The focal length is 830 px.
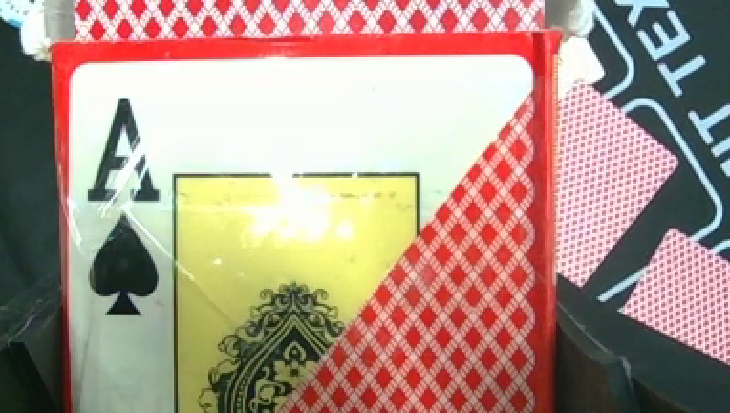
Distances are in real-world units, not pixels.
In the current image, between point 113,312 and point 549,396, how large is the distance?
0.055 meters

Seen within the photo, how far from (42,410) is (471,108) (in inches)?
2.32

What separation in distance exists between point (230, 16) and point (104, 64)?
1.8 centimetres

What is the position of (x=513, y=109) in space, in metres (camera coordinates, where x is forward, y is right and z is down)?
(0.102, 0.018, -0.012)

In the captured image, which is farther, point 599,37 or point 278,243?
point 599,37

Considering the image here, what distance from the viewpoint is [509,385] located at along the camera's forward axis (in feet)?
0.283

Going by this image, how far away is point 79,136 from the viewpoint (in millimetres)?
105

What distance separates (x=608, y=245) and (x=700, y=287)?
4.8cm

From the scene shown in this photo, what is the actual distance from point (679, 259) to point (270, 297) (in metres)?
0.337

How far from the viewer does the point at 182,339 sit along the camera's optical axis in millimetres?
105

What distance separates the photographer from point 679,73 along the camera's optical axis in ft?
1.322

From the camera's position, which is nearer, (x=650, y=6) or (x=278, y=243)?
(x=278, y=243)

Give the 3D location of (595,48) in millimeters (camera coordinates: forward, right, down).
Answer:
(400, 110, -76)

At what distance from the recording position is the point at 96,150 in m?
0.105

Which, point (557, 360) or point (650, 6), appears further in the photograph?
point (650, 6)

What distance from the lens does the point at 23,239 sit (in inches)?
14.78

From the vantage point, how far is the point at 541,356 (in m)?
0.093

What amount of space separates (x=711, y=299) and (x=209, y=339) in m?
0.349

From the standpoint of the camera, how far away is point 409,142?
0.337ft

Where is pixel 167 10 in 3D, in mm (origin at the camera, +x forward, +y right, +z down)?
(106, -26, -26)

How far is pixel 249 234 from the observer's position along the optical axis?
10.4 centimetres
